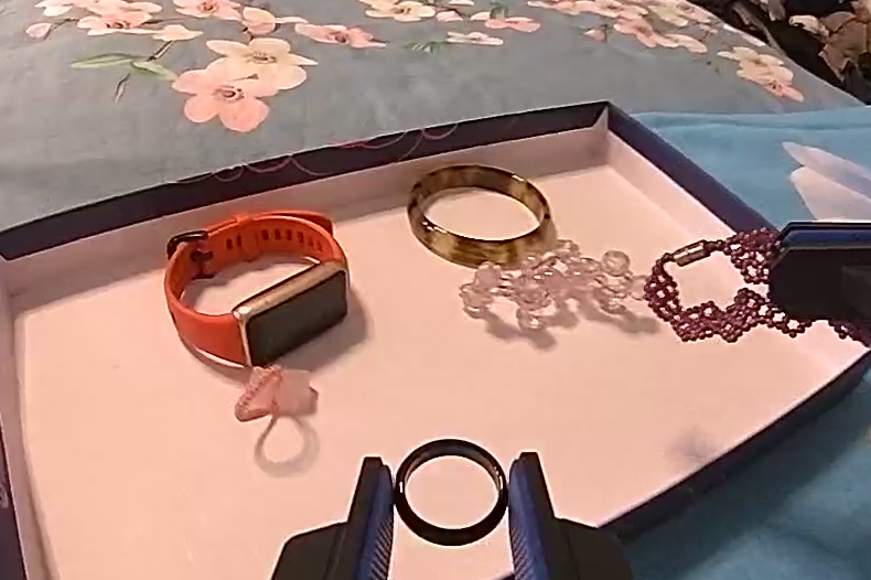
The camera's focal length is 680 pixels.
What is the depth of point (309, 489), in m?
0.192
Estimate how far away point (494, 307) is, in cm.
25.7
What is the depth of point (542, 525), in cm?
9.9
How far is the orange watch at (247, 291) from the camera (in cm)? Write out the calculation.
Physical size ~ 6.1 cm
Edge pixels: (172, 317), (345, 260)
Size in pixels = sqrt((345 - 172)**2 + (317 - 260)**2) = 182 px
Depth = focal length * physical size / size in pixels = 680 * 6.1 / 182 = 22.8 cm
